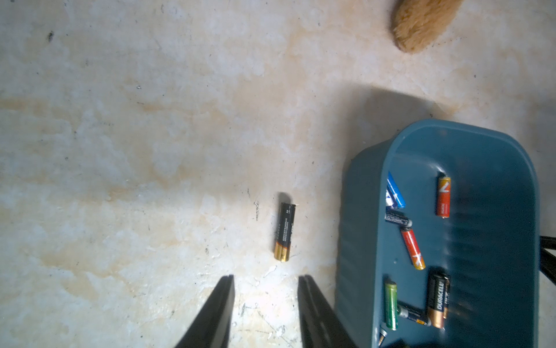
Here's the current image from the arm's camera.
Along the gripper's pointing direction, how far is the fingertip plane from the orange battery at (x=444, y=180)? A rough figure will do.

~13 centimetres

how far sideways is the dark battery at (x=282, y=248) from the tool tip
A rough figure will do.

1 centimetre right

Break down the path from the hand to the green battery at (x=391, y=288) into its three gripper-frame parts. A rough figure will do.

12 centimetres right, 10 centimetres down and 7 centimetres forward

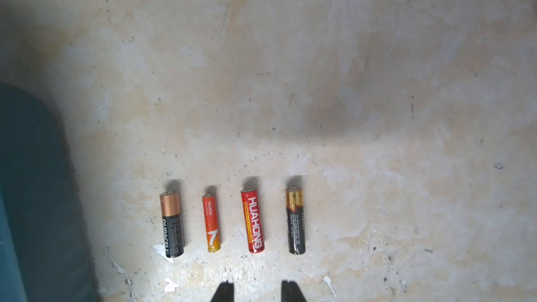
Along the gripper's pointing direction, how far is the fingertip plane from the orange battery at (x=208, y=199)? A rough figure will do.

~9 centimetres

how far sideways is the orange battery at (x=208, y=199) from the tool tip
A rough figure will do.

4 centimetres left

